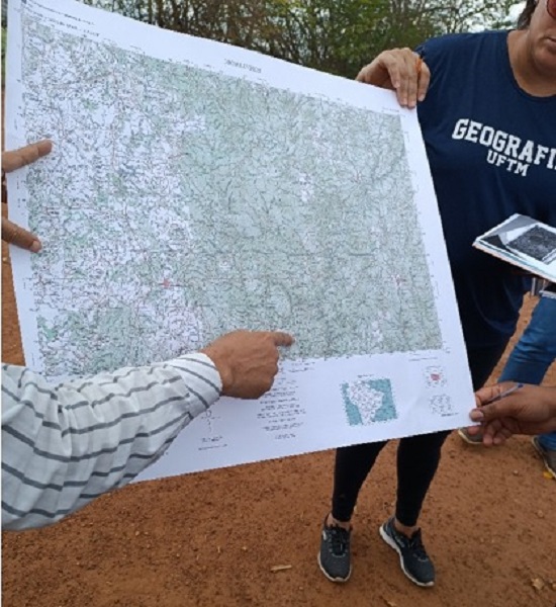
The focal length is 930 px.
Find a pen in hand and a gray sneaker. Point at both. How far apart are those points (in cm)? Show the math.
Pen in hand: pixel (504, 394), depth ≈ 173.1 cm
Gray sneaker: pixel (409, 553), depth ≈ 222.8 cm
Offset across the image ≈ 44.3 cm
Depth offset = 222.8 - 173.1 = 49.7 cm
Straight-line distance = sqrt(offset across the image^2 + depth offset^2) = sqrt(44.3^2 + 49.7^2) = 66.6 cm
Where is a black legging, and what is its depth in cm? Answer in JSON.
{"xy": [408, 458], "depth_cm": 207.0}
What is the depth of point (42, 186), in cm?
139.6
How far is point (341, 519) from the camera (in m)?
2.18
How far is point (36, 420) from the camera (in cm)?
121.2
